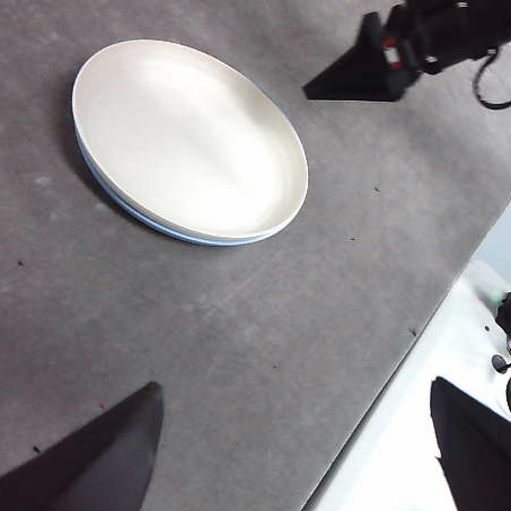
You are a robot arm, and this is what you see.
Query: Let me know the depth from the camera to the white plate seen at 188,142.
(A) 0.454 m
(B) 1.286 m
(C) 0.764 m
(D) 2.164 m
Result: A
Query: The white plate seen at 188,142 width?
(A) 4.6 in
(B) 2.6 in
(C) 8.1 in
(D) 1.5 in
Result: C
